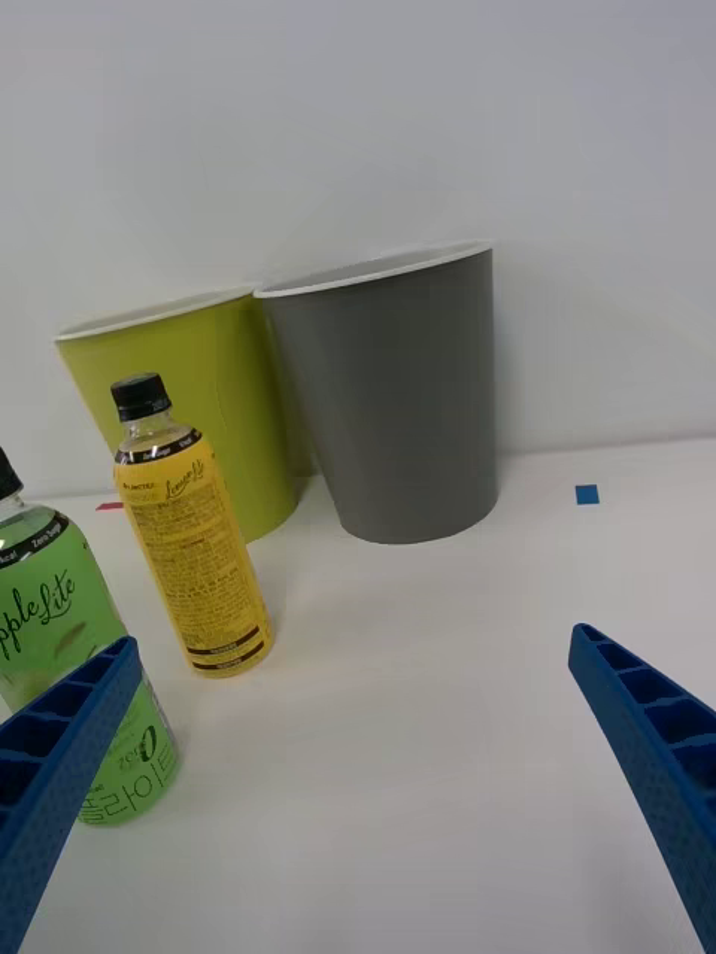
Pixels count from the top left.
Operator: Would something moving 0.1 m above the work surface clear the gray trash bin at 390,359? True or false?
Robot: False.
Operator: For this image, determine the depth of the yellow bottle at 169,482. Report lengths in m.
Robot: It's 0.344 m away.
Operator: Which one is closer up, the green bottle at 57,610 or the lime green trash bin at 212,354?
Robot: The green bottle sits closer.
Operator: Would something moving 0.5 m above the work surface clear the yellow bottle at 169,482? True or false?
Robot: True.
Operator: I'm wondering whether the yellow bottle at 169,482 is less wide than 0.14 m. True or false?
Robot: True.
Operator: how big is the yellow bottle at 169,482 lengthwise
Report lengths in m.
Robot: 0.208 m end to end.
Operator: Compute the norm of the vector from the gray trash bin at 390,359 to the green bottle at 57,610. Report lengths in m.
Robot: Straight line: 0.278 m.
